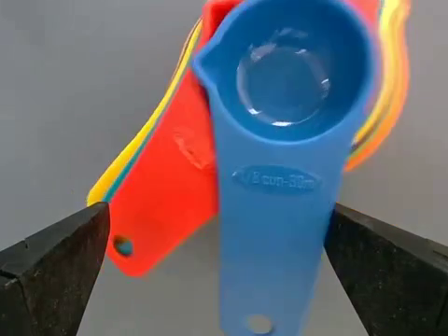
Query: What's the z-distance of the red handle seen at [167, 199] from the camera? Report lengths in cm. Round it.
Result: 10 cm, roughly.
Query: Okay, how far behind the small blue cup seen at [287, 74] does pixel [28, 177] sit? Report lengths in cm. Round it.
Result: My estimate is 7 cm.
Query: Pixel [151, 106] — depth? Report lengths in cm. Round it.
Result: About 16 cm from the camera.
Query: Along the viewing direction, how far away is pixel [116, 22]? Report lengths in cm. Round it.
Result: 15 cm or so.
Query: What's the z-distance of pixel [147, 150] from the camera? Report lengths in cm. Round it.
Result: It's roughly 9 cm from the lens.
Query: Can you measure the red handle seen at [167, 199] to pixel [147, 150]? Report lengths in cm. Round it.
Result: Roughly 2 cm.
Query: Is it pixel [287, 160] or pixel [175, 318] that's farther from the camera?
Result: That's pixel [175, 318].
